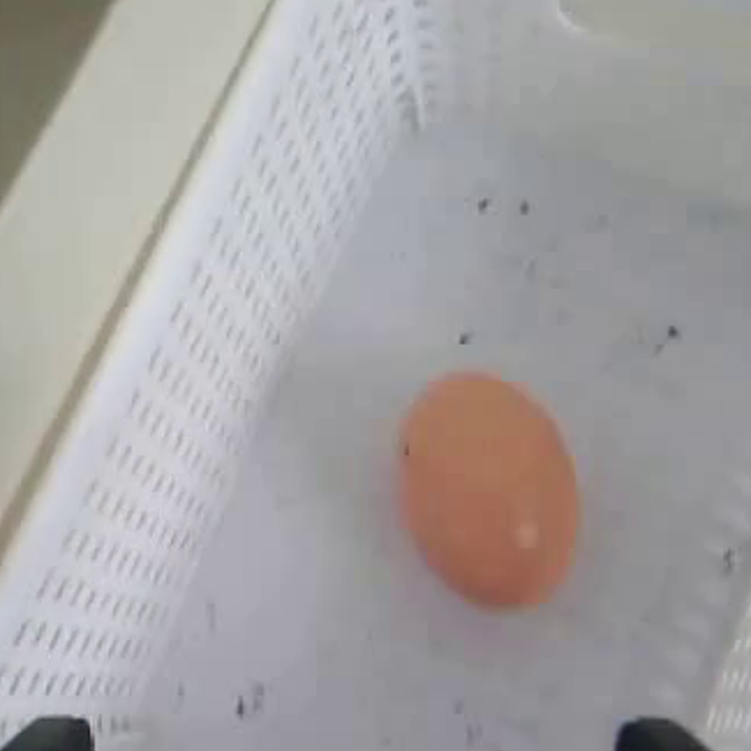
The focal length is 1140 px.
Looking at the picture, what's the actual width of the egg? Report lengths in mm. Just the number.
=> 44
Give the depth of the egg relative to the camera. Report lengths in mm. Just the number.
=> 281
